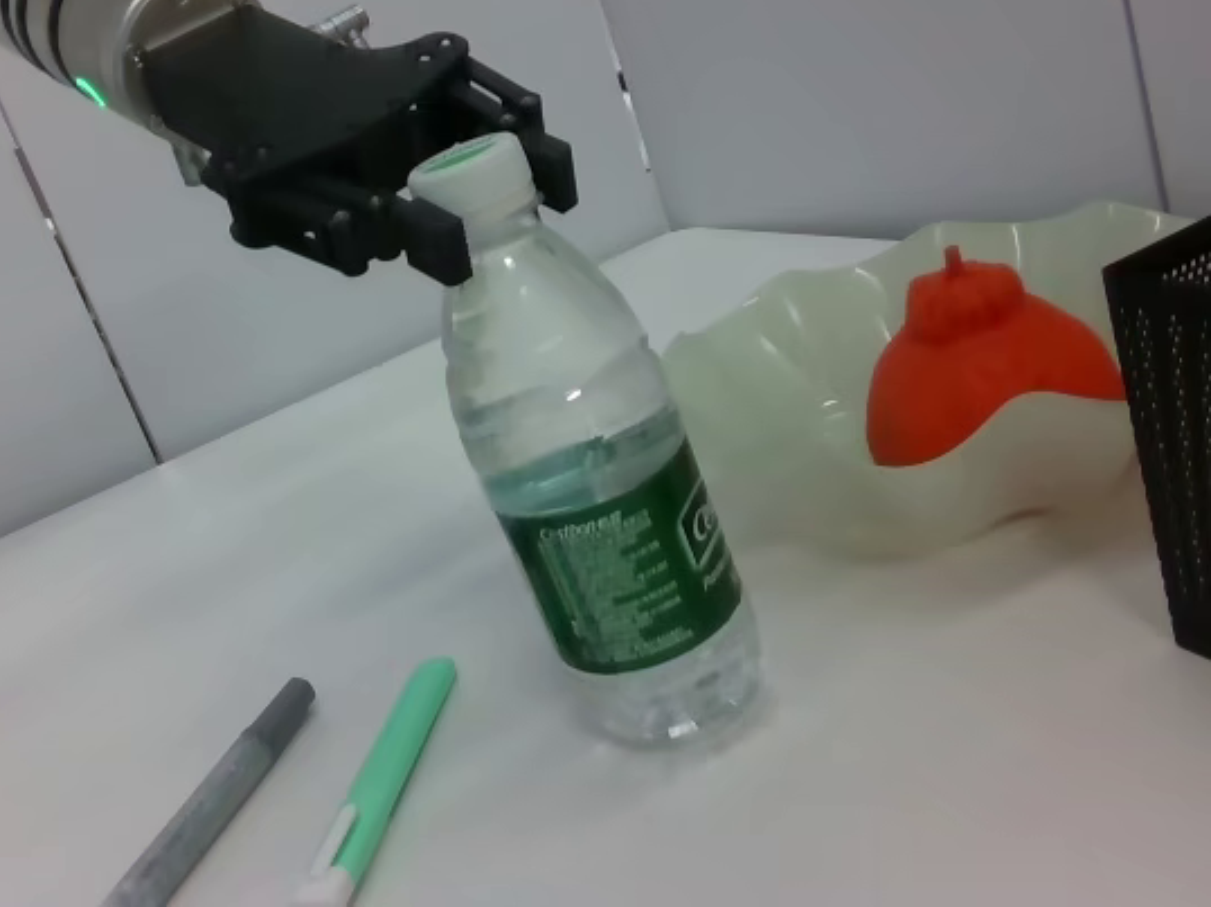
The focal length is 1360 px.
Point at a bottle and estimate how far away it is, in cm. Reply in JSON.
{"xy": [572, 435], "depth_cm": 36.5}
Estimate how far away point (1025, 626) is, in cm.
39.9
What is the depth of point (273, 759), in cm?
46.1
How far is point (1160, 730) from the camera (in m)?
0.341
